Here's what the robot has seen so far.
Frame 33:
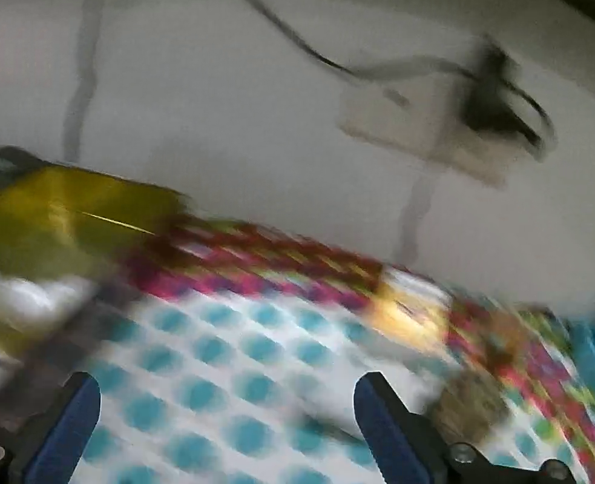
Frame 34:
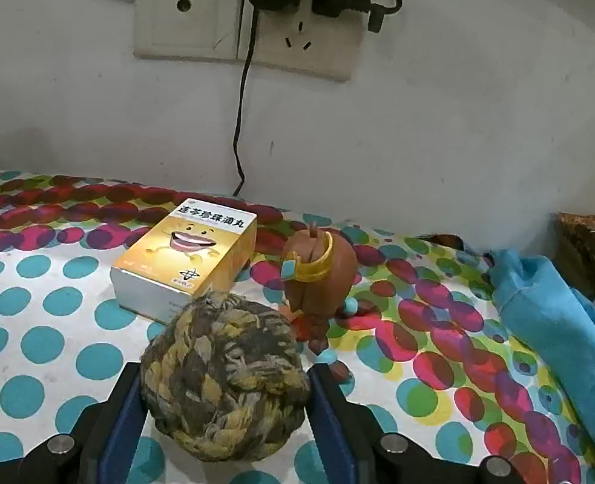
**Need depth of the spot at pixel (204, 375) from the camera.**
8.9 cm.

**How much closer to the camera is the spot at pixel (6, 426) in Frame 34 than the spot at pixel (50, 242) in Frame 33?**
16.3 cm.

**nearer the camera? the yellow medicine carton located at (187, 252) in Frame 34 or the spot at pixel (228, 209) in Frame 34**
The yellow medicine carton located at (187, 252) in Frame 34.

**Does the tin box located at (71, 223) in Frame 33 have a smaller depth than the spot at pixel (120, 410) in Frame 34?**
No.

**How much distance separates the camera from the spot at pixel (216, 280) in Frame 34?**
19.5 cm.

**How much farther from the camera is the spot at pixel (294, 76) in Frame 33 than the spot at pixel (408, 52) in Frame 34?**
7.2 cm.

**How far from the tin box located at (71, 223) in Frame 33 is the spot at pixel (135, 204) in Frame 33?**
7.2 cm.

